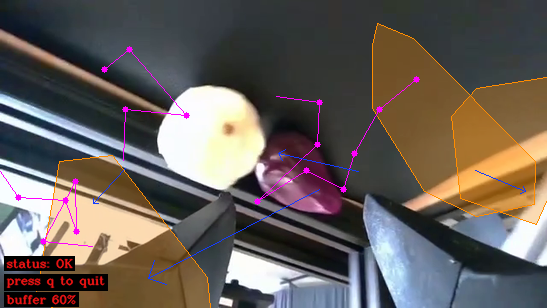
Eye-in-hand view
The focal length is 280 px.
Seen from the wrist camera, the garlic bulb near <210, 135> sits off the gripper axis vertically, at 0.03 metres up.
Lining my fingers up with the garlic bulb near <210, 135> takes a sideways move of 0.03 metres to the left.
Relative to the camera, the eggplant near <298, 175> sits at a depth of 0.13 metres.
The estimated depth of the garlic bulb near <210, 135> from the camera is 0.10 metres.
